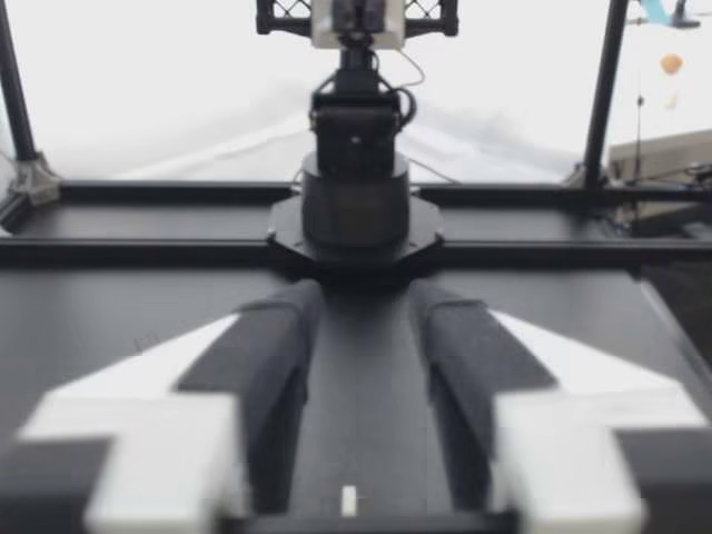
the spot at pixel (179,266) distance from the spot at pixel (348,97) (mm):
260
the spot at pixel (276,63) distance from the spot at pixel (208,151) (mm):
164
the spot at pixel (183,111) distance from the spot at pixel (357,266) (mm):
473
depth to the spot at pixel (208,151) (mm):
1050
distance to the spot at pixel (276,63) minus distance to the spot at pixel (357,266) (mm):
340
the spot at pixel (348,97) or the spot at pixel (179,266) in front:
spot at pixel (348,97)
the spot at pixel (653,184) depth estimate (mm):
945
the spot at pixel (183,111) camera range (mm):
1028
